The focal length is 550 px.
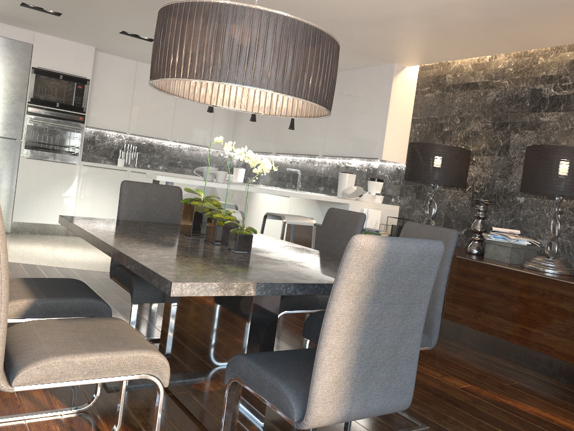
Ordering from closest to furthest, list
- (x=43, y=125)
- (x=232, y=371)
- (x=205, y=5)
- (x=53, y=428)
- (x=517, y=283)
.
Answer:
1. (x=232, y=371)
2. (x=205, y=5)
3. (x=53, y=428)
4. (x=517, y=283)
5. (x=43, y=125)

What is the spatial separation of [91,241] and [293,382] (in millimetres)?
1117

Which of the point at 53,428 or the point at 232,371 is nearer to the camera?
the point at 232,371

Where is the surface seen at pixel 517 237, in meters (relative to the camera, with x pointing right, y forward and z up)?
(1.84, 4.21, -0.18)

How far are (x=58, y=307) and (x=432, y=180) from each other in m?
3.41

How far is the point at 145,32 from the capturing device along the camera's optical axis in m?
6.14

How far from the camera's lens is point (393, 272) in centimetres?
153

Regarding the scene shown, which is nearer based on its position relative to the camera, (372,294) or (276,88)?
(372,294)

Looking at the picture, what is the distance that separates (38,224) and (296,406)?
665 centimetres

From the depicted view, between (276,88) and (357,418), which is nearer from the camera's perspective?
(357,418)

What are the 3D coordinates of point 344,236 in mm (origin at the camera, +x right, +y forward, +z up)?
(337, 3205, -121)

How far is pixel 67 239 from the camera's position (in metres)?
7.32

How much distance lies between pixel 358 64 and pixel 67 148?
3.96 m

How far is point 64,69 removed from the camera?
728cm

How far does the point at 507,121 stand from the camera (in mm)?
4829

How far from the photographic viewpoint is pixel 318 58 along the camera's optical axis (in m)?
2.21

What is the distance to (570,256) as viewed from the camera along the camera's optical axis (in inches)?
166

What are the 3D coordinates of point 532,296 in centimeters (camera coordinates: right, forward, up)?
(173, 372, -58)

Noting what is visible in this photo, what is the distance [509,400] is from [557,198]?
5.66ft

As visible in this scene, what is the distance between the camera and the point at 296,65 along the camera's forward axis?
2.15m

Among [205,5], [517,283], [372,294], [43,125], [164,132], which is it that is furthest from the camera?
[164,132]

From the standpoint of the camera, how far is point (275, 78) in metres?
2.11

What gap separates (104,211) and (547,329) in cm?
598
